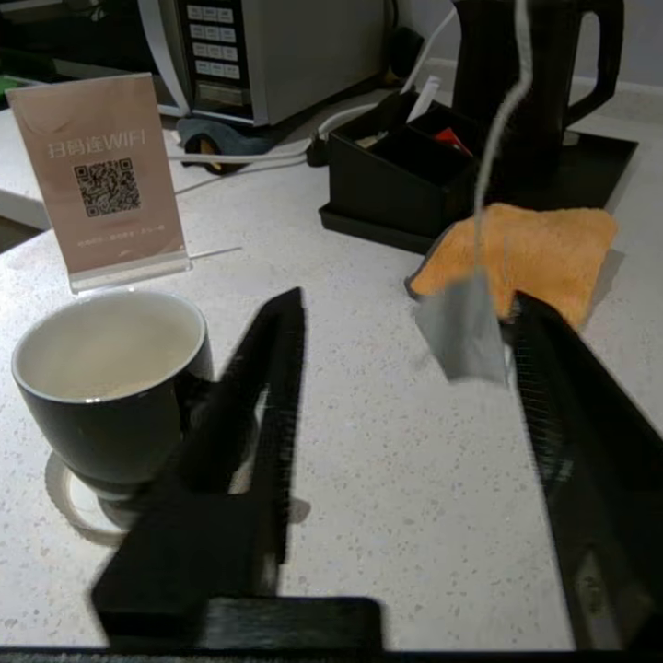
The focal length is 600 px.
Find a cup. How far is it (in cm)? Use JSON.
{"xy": [112, 360], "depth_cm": 32.2}
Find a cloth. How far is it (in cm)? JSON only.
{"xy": [546, 247], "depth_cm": 48.7}
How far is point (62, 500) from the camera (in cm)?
33.1
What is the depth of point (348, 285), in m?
0.50
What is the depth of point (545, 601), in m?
0.29
